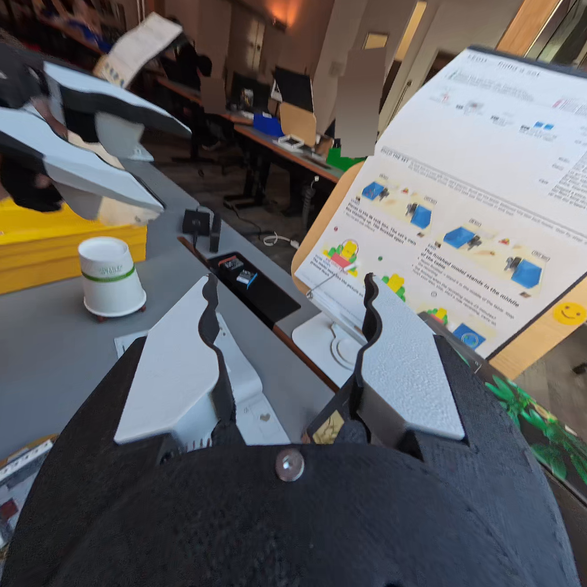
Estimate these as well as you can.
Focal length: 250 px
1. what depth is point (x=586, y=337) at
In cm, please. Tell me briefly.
The distance from the camera to point (x=586, y=337) is 258.7 cm.
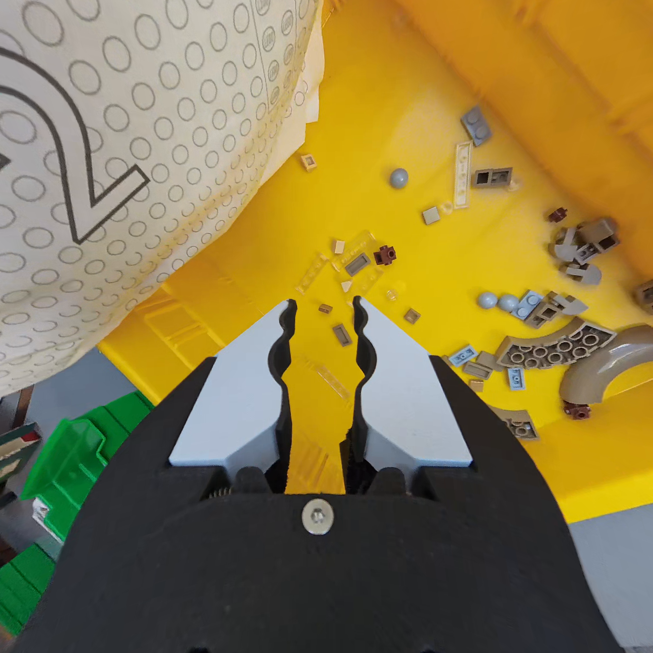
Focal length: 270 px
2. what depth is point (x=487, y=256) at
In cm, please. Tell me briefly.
The distance from the camera to point (x=487, y=256) is 15.6 cm.
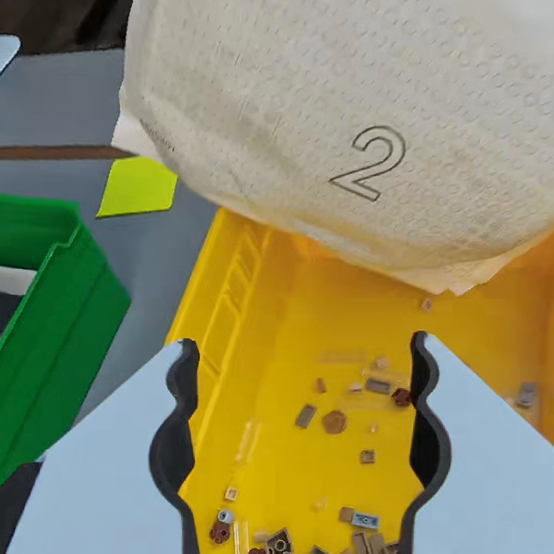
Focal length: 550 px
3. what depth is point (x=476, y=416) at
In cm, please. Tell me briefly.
The distance from the camera to point (x=476, y=416) is 9.6 cm.
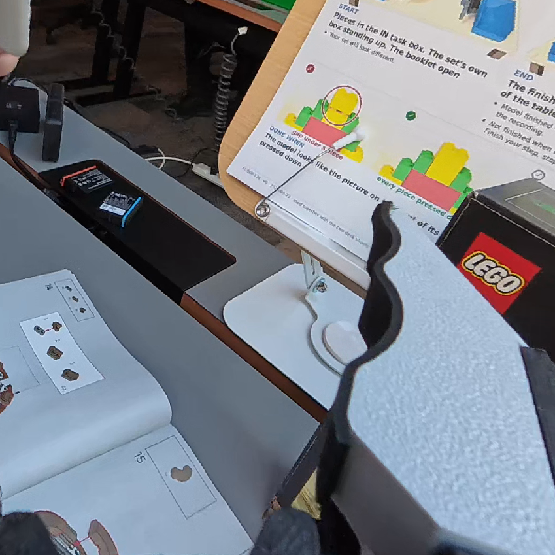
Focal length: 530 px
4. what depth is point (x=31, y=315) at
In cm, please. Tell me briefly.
The distance from the camera to point (x=31, y=315) is 43.1 cm.
